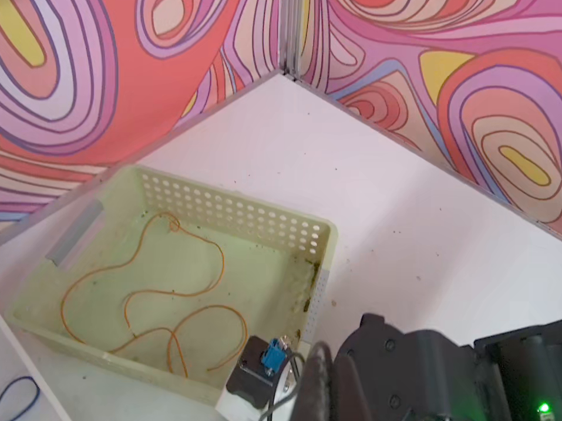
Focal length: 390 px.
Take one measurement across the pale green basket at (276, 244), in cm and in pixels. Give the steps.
Real span ≈ 22.0 cm
Opposite edges: (141, 379), (208, 186)
Span in pixels = √((208 - 141)² + (379 - 186)²) = 204 px
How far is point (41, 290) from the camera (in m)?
0.415
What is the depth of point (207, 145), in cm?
68.2
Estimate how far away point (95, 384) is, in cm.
42.2
